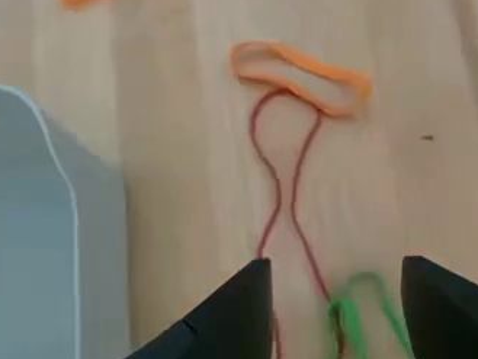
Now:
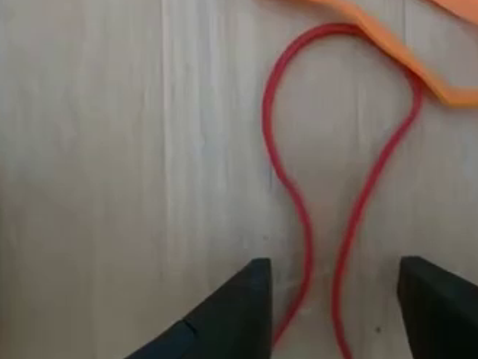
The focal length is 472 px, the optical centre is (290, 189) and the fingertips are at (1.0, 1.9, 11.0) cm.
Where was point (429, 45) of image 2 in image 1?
[319, 92]
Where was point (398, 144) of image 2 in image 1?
[314, 137]
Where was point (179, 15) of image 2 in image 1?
[210, 94]
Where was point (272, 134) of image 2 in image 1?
[256, 141]
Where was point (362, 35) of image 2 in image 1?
[290, 92]
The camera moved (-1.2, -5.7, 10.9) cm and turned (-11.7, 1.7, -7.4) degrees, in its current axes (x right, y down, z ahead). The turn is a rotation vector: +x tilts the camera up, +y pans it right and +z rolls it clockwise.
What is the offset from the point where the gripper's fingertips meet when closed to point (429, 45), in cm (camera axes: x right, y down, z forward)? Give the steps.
Match in image 1: (319, 92)
Lens distortion: small
Without the rotation = (319, 92) rotated by (11.7, -1.7, 7.4) degrees = (326, -10)
Disparity in x = 326 - 429 = -103 px
Pixels from centre = 326 - 290 = 36 px
Depth = (focal length × move right - pixels from centre × move ahead) / disparity = (472 × (-1.2) - 36 × 10.9) / (-103) = (-566.4 - 392.4) / (-103) = -958.8 / (-103) = 9.3 cm
Right of the camera = (x - centre x) × depth / focal length = (429 - 290) × 9.3 / 472 = 2.7 cm
Down from the camera = (y - centre y) × depth / focal length = (45 - 189) × 9.3 / 472 = -2.8 cm
From the fingertips = (right, down, depth) - fingertips = (2.7, -2.8, 9.3) - (1.0, 1.9, 11.0) = (1.7, -4.7, -1.7) cm
Between the fingers? no
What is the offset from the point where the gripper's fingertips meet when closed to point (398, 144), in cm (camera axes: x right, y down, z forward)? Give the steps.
Match in image 1: (314, 137)
Lens distortion: small
Without the rotation = (314, 137) rotated by (11.7, -1.7, 7.4) degrees = (314, 39)
Disparity in y = 39 - 144 = -105 px
Pixels from centre = 39 - 189 = -150 px
Depth = (focal length × move down - pixels from centre × move ahead) / disparity = (472 × (-5.7) - (-150) × 10.9) / (-105) = (-2690.4 - (-1635)) / (-105) = -1055.4 / (-105) = 10.1 cm
Right of the camera = (x - centre x) × depth / focal length = (398 - 290) × 10.1 / 472 = 2.3 cm
Down from the camera = (y - centre y) × depth / focal length = (144 - 189) × 10.1 / 472 = -1.0 cm
From the fingertips = (right, down, depth) - fingertips = (2.3, -1.0, 10.1) - (1.0, 1.9, 11.0) = (1.3, -2.9, -0.9) cm
Between the fingers? no
